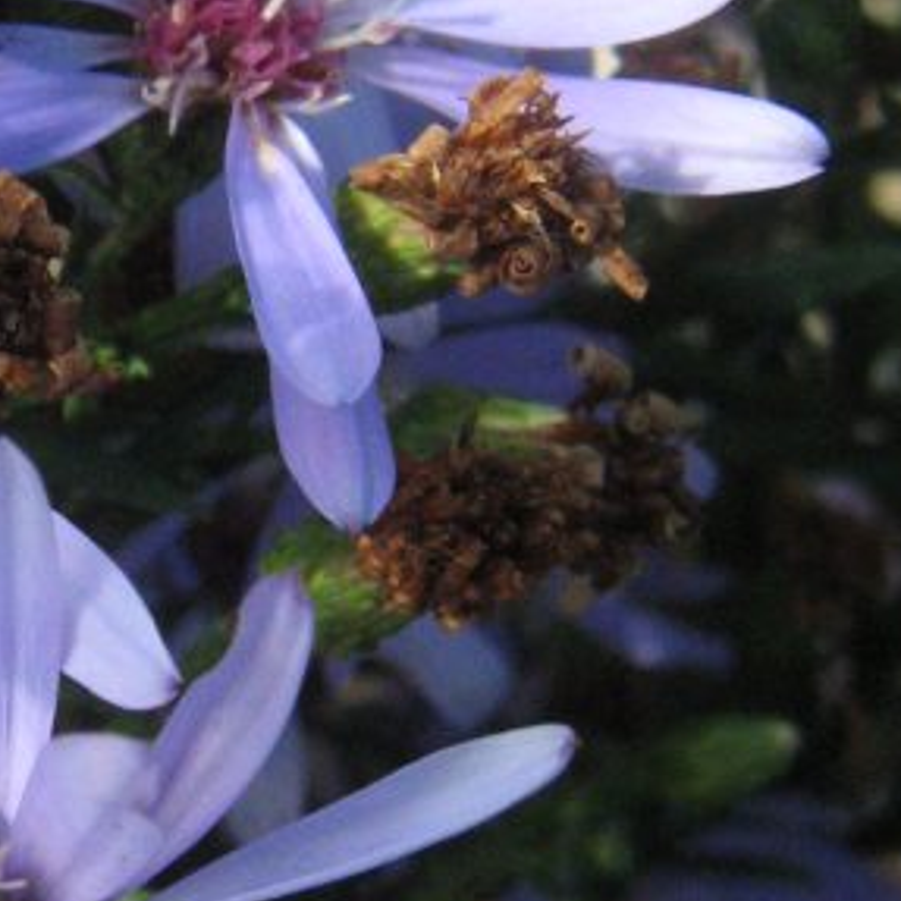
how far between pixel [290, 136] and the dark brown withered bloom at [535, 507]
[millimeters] 13mm or so.
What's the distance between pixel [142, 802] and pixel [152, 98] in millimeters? The distance is about 21mm.
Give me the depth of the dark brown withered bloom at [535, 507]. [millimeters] Maybe 124mm.
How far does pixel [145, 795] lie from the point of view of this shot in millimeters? Estimated at 115mm.
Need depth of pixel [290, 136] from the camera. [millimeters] The depth is 122mm.
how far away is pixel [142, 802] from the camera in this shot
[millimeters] Approximately 116mm.
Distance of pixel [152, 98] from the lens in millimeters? Pixel [152, 98] sits about 121mm away.
